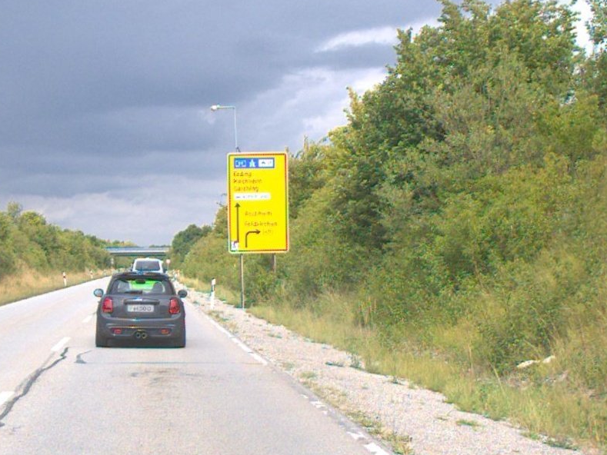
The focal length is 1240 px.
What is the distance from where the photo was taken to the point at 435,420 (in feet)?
43.7

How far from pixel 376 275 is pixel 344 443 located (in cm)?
1931

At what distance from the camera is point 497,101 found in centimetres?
2949

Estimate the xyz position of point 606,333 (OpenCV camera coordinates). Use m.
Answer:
(4.25, 1.44, 18.03)

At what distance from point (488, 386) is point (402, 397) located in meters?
1.32

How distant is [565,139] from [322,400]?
16.4 m

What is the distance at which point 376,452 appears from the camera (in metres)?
10.4

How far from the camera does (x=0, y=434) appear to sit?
1099cm

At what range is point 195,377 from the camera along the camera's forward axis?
676 inches

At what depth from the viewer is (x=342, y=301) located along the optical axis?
37.6 m

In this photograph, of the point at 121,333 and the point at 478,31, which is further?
the point at 478,31

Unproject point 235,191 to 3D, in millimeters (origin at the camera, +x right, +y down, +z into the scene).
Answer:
(-2741, -1371, 49631)

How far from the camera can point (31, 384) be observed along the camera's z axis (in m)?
15.8

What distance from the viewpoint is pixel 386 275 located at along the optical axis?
29.8 m

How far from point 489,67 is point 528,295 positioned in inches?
314

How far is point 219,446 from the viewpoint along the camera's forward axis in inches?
415

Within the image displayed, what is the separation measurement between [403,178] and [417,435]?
2340 centimetres

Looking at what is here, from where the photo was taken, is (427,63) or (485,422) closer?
(485,422)

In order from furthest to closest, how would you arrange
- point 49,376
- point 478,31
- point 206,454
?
point 478,31 → point 49,376 → point 206,454

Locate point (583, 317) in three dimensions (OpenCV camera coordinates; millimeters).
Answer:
(4308, 1338, 19758)

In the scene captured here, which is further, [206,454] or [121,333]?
[121,333]

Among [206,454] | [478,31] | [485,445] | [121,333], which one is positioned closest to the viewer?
[206,454]

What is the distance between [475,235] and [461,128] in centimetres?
465
